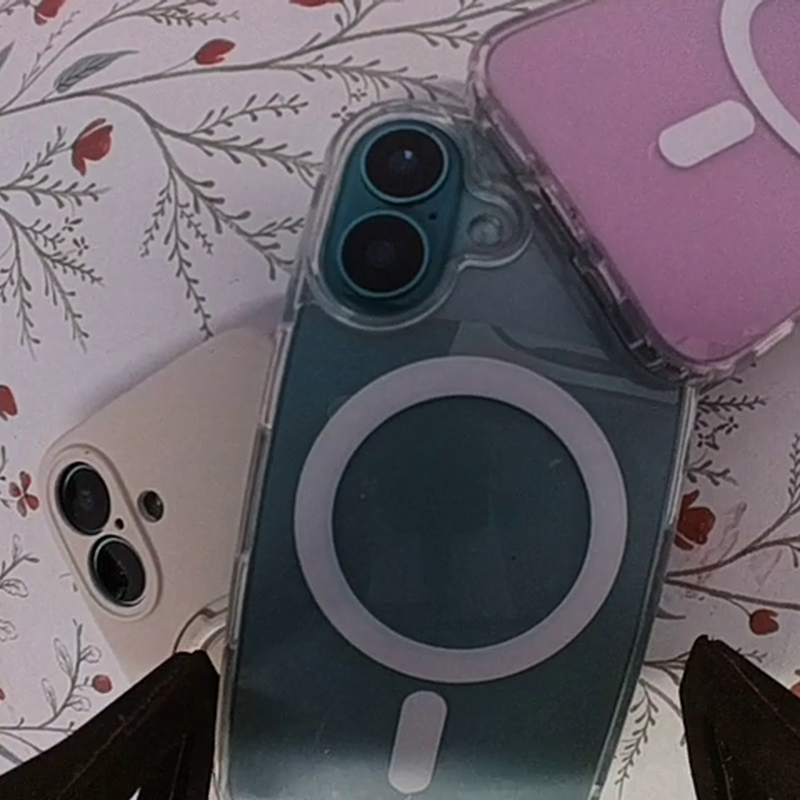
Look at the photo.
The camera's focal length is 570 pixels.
If the photo were a map with north at the top, would the cream phone at (147,500) be north of the pink-cased phone at (739,150)?
[A] yes
[B] no
Answer: B
Suppose I rotate this shot 90° counterclockwise to make it portrait. Will the pink-cased phone at (739,150) sit higher or lower in the frame than the cream phone at (147,500)?
[A] lower
[B] higher
Answer: B
If this image were rotated 180 degrees, which side of the cream phone at (147,500) would the gripper be on, left or right?
[A] left
[B] right
Answer: A
Tearing strips off a print of this image starting at its bottom, which of the pink-cased phone at (739,150) or the cream phone at (147,500) is torn away first?
[A] the pink-cased phone
[B] the cream phone
Answer: B
